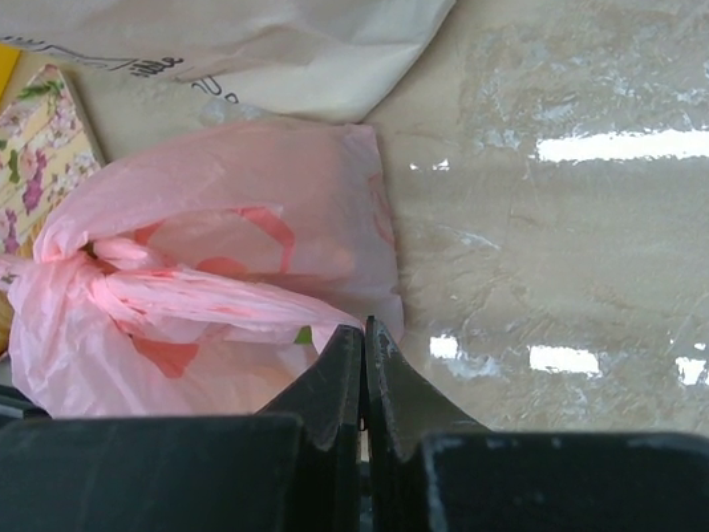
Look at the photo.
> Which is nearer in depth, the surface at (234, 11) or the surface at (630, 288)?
the surface at (234, 11)
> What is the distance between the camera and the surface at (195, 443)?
3.3 centimetres
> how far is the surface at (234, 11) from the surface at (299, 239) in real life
11.3 centimetres
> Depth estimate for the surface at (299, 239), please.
27.2 centimetres
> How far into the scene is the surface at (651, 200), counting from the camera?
28.8 centimetres
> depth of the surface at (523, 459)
3.2 centimetres
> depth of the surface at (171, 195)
24.2 centimetres
